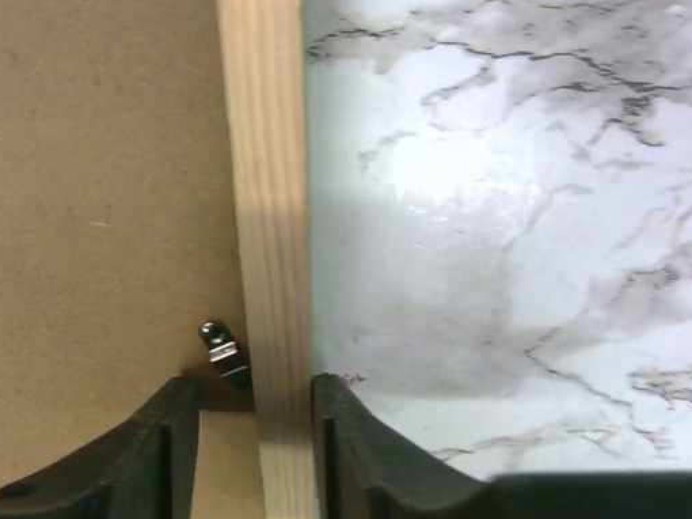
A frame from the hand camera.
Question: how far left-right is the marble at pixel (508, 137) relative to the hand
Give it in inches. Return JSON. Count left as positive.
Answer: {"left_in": -2.3}

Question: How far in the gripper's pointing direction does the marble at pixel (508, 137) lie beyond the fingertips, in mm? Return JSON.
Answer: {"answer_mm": 28}

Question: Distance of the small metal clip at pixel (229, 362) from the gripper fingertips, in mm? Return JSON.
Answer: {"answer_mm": 10}

